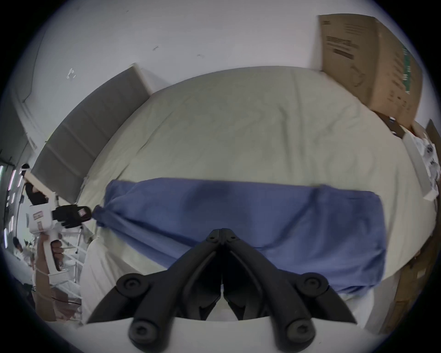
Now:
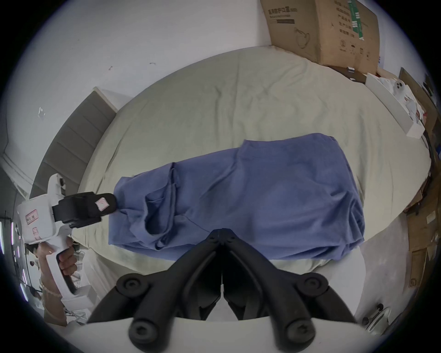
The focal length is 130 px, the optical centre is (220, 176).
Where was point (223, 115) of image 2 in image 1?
[293, 143]
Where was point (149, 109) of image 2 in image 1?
[196, 103]
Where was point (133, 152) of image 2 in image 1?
[176, 148]
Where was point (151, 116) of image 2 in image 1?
[200, 112]
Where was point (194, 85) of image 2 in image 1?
[252, 94]
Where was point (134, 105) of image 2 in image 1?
[174, 93]
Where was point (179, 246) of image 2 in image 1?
hidden
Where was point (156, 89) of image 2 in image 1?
[201, 84]
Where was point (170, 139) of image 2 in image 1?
[230, 149]
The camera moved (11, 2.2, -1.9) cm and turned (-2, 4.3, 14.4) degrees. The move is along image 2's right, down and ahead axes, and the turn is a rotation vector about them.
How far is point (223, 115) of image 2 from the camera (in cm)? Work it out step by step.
In image 1: (293, 143)
Lens distortion: too large to triangulate
Estimated depth ~ 27.9 cm
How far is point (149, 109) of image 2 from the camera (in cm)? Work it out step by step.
In image 1: (196, 103)
Lens distortion: too large to triangulate
Estimated depth ~ 48.3 cm
